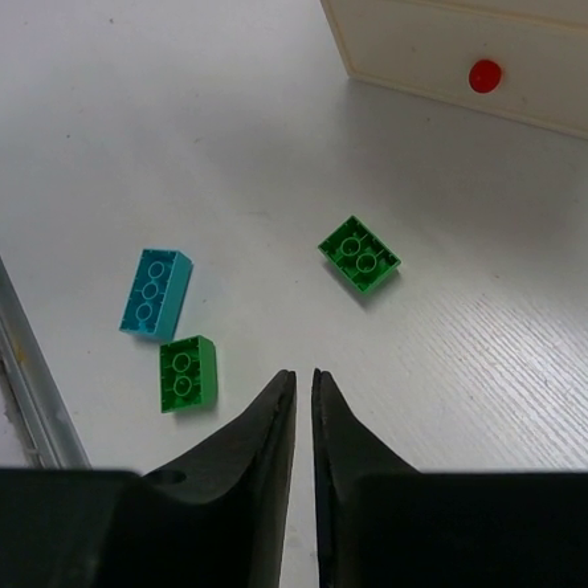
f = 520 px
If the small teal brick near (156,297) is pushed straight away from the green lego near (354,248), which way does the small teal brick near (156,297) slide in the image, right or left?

Left

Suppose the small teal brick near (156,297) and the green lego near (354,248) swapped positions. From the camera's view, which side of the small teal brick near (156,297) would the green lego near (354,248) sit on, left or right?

Left

